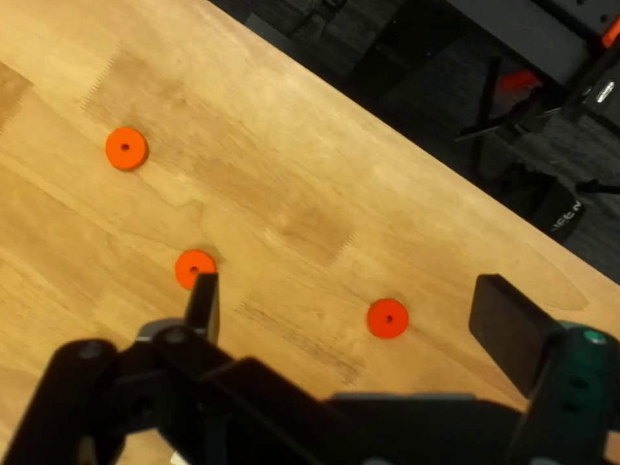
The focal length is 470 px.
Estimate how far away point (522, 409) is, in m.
0.461
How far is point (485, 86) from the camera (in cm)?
117.9
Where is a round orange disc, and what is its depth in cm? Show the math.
Pixel: (387, 317)
Opposite edges: (367, 318), (408, 318)
Size in pixels = 408 - 367 = 41 px
Physical size ≈ 3.8 cm
Distance from the camera = focal length · physical size / size in pixels = 470 · 3.8 / 41 = 43.6 cm
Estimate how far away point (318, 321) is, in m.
0.448
